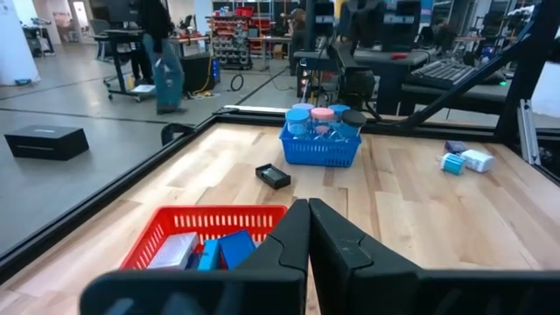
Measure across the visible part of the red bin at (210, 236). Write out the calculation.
Actual size ≈ 16.0 cm
Opposite edges: (135, 241), (284, 206)
Size in pixels = √((284 − 135)² + (241 − 206)²) = 153 px
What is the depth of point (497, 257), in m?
0.338
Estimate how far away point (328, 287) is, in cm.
7.6
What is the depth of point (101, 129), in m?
3.027
